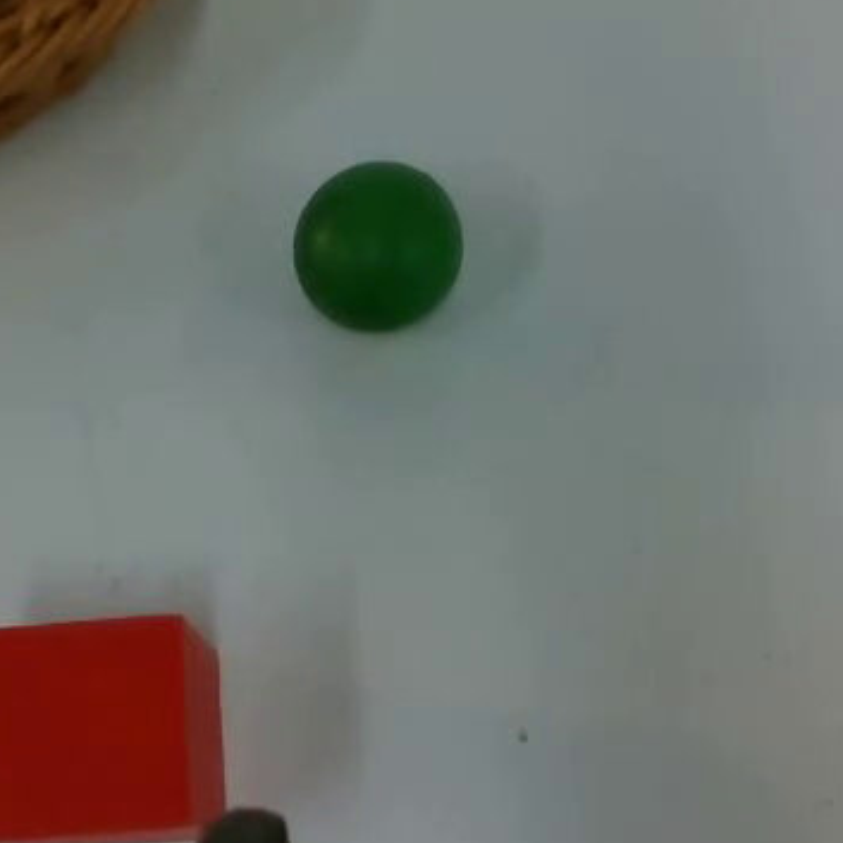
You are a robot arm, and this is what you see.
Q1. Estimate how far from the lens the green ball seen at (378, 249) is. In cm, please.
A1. 35.9 cm

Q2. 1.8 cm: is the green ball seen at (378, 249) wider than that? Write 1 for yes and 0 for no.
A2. 1

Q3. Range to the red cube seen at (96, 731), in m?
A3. 0.317 m

